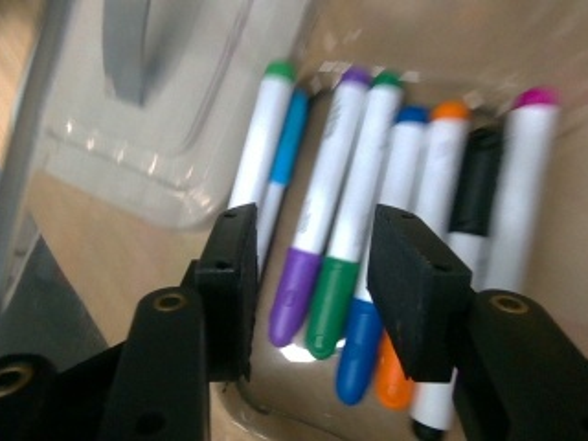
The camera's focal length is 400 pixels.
In this picture, how far from the camera is the spot at (190, 173) (inches)?
9
Checking: how far is the spot at (342, 333) from the spot at (462, 302) (inches)?
5
Which of these two is further from the camera: the spot at (462, 302), the spot at (353, 226)?
spot at (353, 226)
Next: depth of the spot at (160, 261) minus depth of the spot at (520, 94). [inches]
2
Okay, the spot at (254, 98) versus the spot at (342, 333): which one's closer to the camera?
spot at (342, 333)
